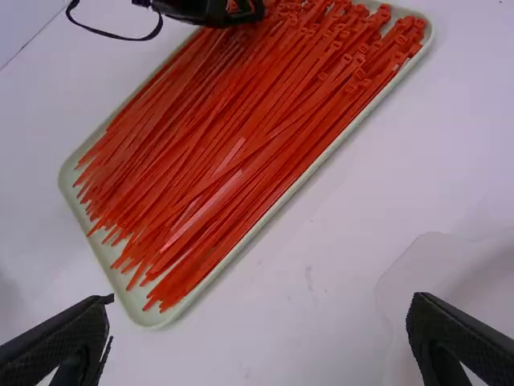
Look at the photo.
Is the pale translucent dish at (466, 257) sitting left or right of the fingertips? Right
What's the along-axis gap between the gripper tips and the pale translucent dish at (466, 257) (cm)? About 6.8 centimetres
